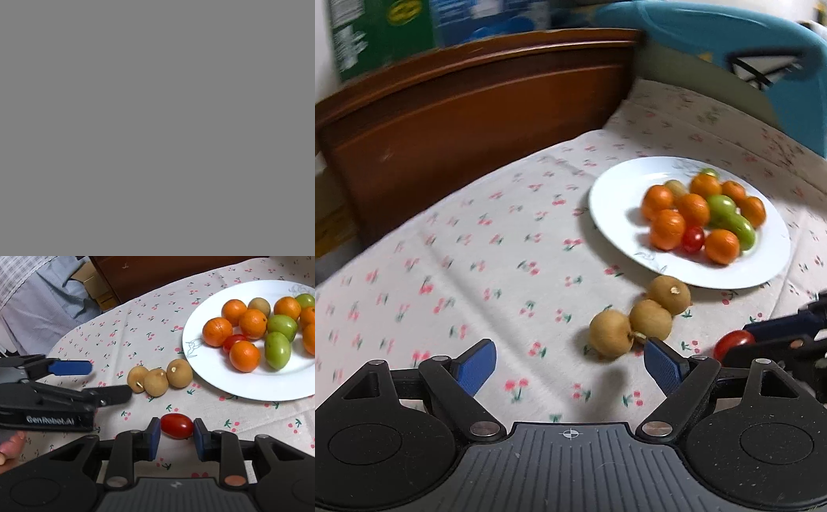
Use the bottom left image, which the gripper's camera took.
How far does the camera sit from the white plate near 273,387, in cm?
15.1 centimetres
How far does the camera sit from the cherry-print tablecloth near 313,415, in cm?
12.6 centimetres
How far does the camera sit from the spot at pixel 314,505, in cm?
3.5 centimetres
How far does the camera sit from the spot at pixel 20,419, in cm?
11.2 centimetres
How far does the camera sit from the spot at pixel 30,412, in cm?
11.5 centimetres
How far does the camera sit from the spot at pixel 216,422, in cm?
16.8 centimetres
